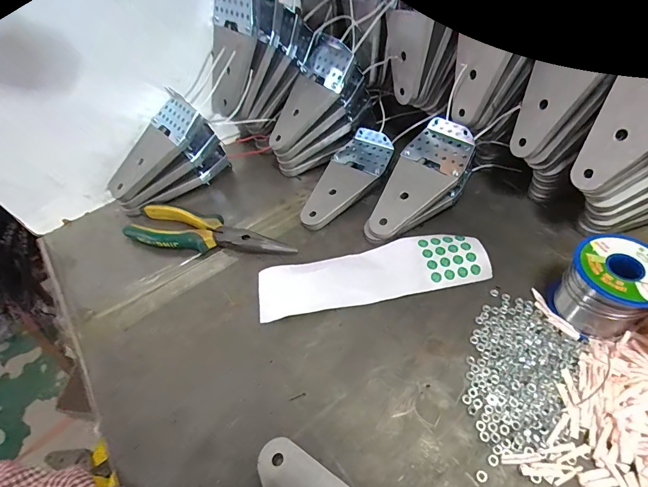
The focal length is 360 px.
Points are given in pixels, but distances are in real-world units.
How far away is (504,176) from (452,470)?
325 mm

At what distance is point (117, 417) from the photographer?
297 millimetres

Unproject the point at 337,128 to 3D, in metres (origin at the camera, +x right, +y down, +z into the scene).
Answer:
(0.017, -0.142, 0.449)

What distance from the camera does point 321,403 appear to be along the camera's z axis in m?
0.283

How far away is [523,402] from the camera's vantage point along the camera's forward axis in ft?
0.866

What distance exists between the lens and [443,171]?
0.370 metres

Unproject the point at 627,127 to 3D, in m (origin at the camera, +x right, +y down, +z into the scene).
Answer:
(0.244, -0.093, 0.284)

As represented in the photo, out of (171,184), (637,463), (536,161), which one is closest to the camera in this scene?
(637,463)

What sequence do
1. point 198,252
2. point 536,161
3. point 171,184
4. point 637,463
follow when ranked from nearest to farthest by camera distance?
1. point 637,463
2. point 536,161
3. point 198,252
4. point 171,184

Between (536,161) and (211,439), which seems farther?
(536,161)

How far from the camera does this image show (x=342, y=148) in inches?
17.69

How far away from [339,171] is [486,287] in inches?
8.19

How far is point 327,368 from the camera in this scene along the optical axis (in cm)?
30.1

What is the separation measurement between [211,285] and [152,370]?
3.59 inches

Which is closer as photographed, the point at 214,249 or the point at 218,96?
the point at 214,249

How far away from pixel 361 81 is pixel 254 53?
0.126m

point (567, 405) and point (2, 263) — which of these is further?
point (2, 263)

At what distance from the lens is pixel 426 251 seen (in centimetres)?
35.3

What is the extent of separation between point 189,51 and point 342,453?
0.595 meters

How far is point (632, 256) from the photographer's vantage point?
0.881 feet

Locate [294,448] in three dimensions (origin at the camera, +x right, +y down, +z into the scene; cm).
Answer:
(-2.0, 14.5, 25.8)

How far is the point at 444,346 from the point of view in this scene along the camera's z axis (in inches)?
11.91

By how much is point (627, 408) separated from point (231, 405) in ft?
0.946
